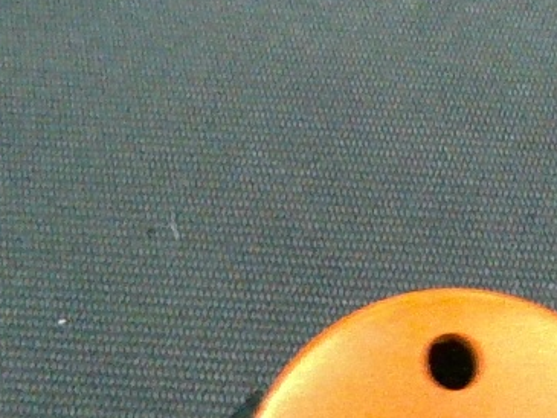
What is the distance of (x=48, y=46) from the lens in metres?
0.181

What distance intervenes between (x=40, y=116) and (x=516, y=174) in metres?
0.124

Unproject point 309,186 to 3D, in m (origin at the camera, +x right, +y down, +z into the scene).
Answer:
(0.008, -0.005, 0.153)

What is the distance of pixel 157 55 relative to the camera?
0.176m

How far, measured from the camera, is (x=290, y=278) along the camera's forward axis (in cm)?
14.2

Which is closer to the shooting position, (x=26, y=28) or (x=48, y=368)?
(x=48, y=368)

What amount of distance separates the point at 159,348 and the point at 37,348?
2.7 centimetres

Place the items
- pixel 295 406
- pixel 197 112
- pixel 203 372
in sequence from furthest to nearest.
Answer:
pixel 197 112 > pixel 203 372 > pixel 295 406

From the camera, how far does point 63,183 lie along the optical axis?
6.26 inches

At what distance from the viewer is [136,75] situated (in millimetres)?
173

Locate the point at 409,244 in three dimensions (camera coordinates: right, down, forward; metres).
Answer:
(0.031, 0.009, 0.144)

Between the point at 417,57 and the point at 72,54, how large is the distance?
0.096 meters

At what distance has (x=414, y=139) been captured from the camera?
0.516 ft

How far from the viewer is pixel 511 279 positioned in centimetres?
13.7

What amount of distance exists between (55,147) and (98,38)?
3.6 cm

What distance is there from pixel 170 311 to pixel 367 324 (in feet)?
0.261

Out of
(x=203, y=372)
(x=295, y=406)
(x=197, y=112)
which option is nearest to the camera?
(x=295, y=406)

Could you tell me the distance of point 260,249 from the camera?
0.146m

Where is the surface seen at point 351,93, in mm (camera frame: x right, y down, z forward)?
(20, -31, 166)

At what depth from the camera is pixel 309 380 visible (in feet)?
0.224

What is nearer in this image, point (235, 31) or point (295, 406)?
point (295, 406)

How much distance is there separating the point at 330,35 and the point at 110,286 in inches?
3.58
